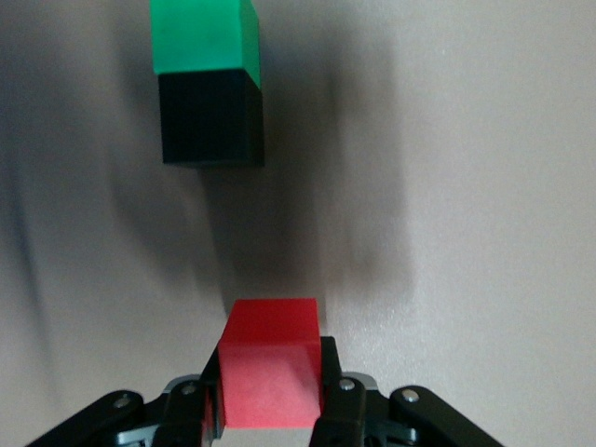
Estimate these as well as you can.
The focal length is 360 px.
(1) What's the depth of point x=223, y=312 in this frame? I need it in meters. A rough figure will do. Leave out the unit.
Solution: 0.18
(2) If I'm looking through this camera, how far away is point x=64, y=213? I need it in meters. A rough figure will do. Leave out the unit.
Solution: 0.18
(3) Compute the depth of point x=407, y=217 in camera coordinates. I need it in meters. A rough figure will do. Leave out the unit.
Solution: 0.17
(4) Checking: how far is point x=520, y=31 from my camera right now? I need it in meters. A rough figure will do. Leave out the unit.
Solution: 0.15
